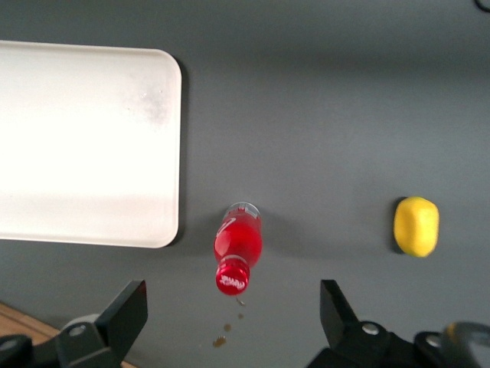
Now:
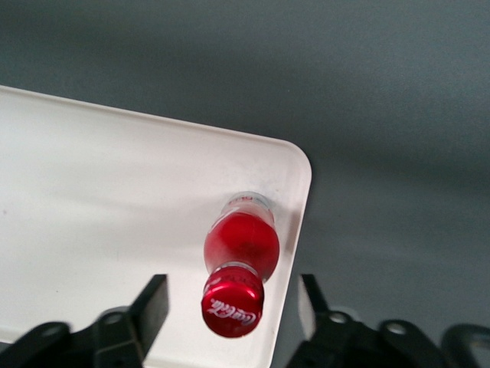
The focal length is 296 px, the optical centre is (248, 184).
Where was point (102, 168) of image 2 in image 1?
[25, 93]
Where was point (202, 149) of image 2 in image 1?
[98, 67]
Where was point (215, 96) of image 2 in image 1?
[101, 24]
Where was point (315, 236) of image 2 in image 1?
[196, 124]
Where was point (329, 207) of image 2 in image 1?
[203, 99]
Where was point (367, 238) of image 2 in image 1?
[237, 120]
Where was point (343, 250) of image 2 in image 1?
[220, 132]
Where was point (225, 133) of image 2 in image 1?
[113, 51]
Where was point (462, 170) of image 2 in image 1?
[301, 55]
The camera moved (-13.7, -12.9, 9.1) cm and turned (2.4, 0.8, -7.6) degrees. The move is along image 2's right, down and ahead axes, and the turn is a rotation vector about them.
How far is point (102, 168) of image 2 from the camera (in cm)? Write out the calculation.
In image 1: (25, 93)
Lens distortion: small
With the camera's turn undone = (25, 93) rotated by (-2.4, -0.8, 7.6) degrees = (35, 77)
Disparity in y = 77 − 168 = -91 px
Pixels from centre = 77 − 184 = -107 px
Depth = (focal length × move down − pixels from centre × move ahead) ÷ disparity = (296 × (-12.9) − (-107) × 9.1) ÷ (-91) = (-3818.4 − (-973.7)) ÷ (-91) = -2844.7 ÷ (-91) = 31.3 cm
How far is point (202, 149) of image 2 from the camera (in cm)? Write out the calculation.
In image 1: (98, 67)
Lens distortion: small
With the camera's turn undone = (98, 67) rotated by (-2.4, -0.8, 7.6) degrees = (111, 62)
Disparity in x = 111 − 202 = -91 px
Pixels from centre = 111 − 248 = -137 px
Depth = (focal length × move right − pixels from centre × move ahead) ÷ disparity = (296 × (-13.7) − (-137) × 9.1) ÷ (-91) = (-4055.2 − (-1246.7)) ÷ (-91) = -2808.5 ÷ (-91) = 30.9 cm
